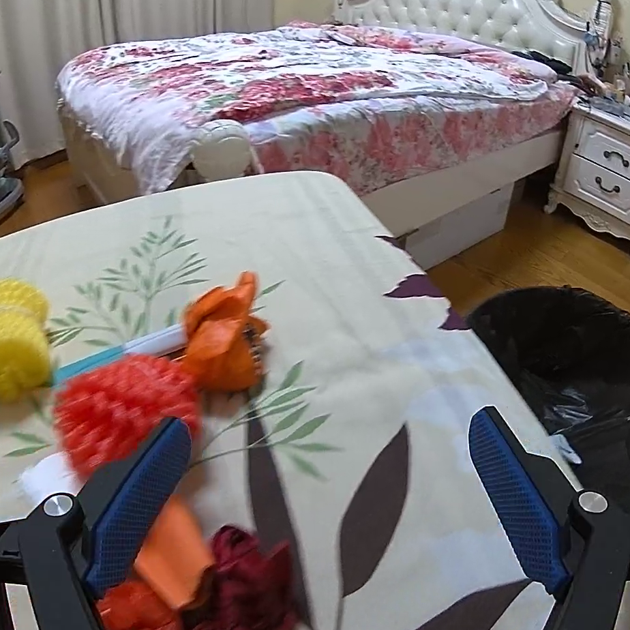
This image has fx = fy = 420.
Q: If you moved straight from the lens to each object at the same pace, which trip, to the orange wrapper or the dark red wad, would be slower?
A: The orange wrapper
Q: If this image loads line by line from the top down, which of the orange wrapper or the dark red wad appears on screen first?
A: The orange wrapper
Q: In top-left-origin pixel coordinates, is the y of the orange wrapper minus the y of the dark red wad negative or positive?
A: Negative
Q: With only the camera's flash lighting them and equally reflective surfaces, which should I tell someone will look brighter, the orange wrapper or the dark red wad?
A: The dark red wad
